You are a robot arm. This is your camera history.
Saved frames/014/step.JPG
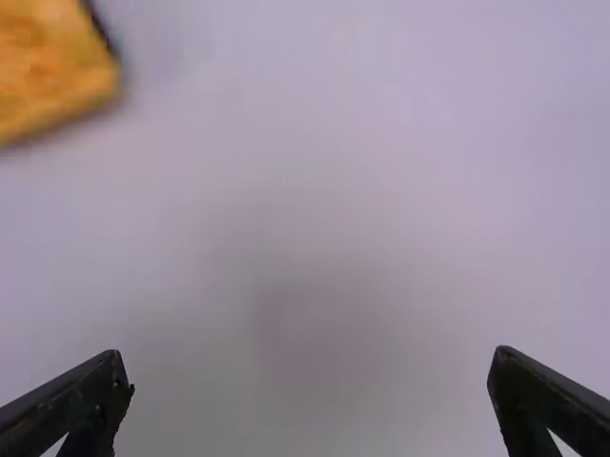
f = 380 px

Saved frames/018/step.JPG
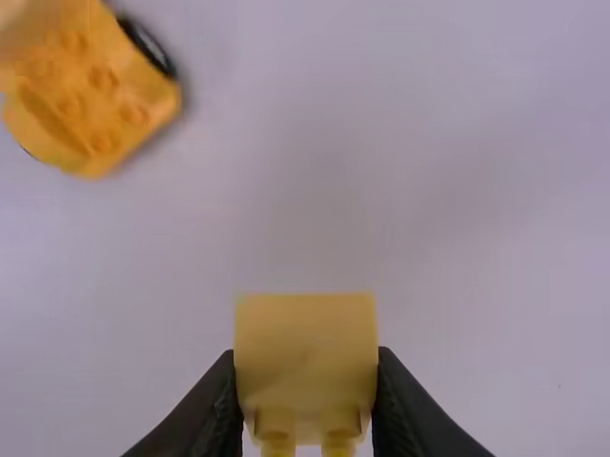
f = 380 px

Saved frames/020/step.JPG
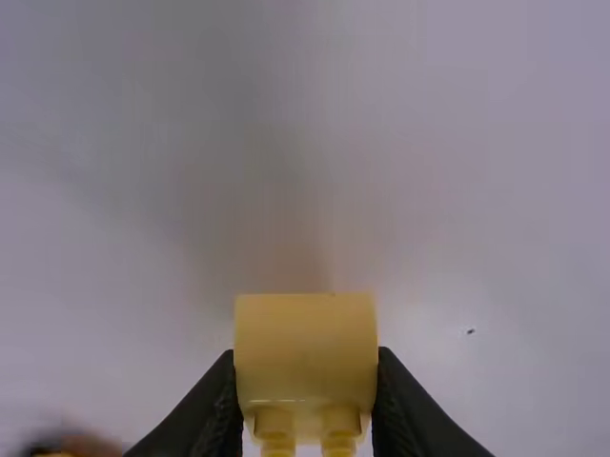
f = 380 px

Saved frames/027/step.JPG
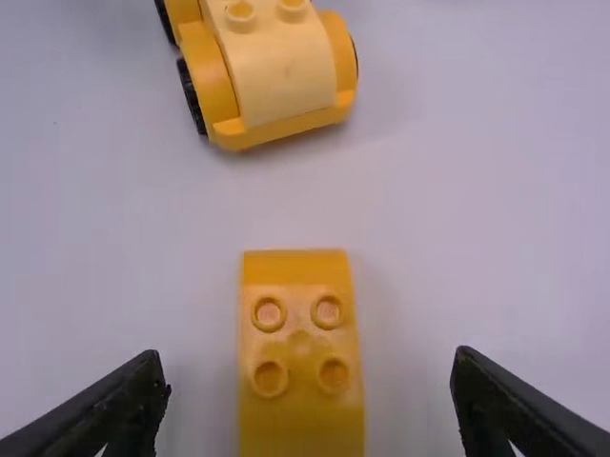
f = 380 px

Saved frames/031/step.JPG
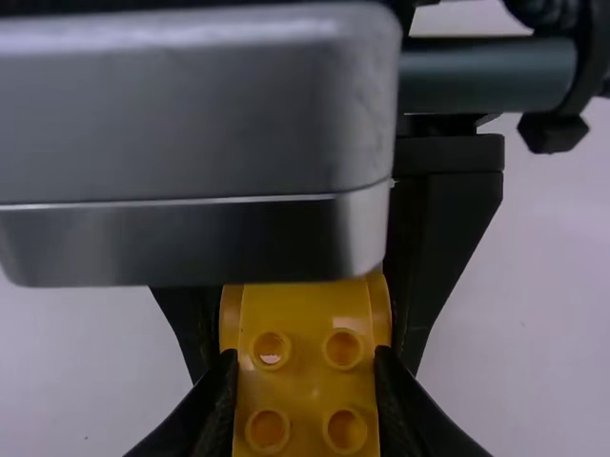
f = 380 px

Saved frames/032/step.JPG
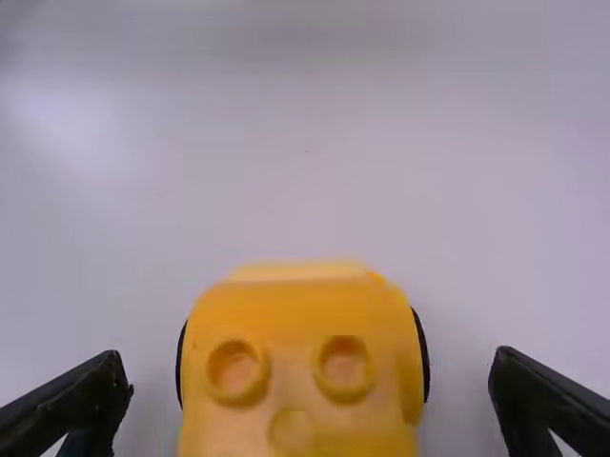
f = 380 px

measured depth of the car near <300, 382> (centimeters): 7.5
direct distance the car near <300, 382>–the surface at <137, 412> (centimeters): 6.4
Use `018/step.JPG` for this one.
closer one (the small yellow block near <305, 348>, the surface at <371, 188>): small yellow block near <305, 348>
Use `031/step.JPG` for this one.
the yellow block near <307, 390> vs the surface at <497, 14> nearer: yellow block near <307, 390>
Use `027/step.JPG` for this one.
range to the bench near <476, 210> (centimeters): 14.0
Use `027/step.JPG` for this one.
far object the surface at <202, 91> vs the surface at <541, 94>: surface at <541, 94>
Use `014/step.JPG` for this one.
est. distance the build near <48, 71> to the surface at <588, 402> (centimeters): 15.6
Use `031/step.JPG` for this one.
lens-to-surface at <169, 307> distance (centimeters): 10.4
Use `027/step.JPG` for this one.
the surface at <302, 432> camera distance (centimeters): 8.8
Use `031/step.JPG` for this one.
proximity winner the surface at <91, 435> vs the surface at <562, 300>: surface at <91, 435>
